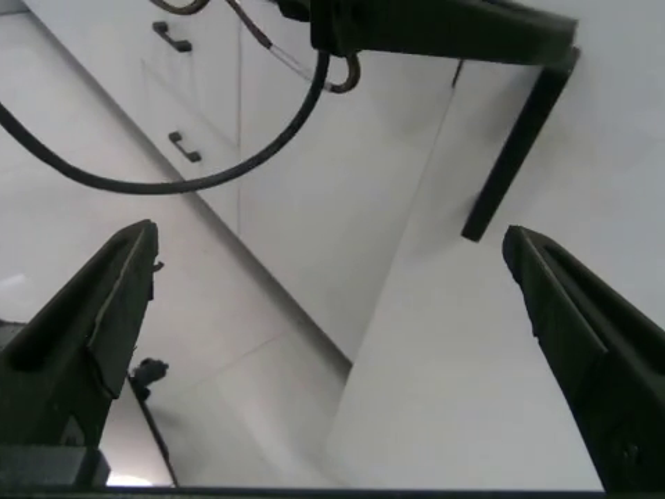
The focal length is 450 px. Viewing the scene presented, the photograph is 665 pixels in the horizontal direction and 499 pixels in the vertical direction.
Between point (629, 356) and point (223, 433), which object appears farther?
point (223, 433)

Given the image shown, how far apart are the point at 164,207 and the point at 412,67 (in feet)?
2.58

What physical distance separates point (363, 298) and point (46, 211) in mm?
802

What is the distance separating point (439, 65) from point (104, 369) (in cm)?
39.3

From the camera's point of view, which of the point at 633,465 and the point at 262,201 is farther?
the point at 262,201

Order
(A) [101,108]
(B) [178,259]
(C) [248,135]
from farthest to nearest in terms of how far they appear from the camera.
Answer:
1. (A) [101,108]
2. (B) [178,259]
3. (C) [248,135]

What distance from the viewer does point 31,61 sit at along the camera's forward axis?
4.668 feet

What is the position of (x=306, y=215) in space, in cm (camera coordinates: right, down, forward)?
(-4.0, -5.1, 66.5)

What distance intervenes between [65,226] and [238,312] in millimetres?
460

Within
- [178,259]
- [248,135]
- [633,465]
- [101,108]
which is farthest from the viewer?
[101,108]

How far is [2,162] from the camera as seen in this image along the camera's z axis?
1081 millimetres

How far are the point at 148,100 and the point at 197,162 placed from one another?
222 mm

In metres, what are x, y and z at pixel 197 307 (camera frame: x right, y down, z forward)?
(-0.269, 0.113, 0.873)

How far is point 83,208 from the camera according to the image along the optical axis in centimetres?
101.1

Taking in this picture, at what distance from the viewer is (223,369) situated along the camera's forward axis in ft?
2.60

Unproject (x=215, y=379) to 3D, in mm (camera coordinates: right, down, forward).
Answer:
(-208, 227, 779)

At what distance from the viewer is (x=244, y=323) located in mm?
863

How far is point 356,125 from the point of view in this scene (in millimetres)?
513

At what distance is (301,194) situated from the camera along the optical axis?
0.65 m

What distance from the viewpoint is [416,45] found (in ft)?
0.47

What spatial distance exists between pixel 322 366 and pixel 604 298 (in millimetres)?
760

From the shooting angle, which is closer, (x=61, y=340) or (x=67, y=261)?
(x=61, y=340)

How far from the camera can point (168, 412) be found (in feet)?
2.39
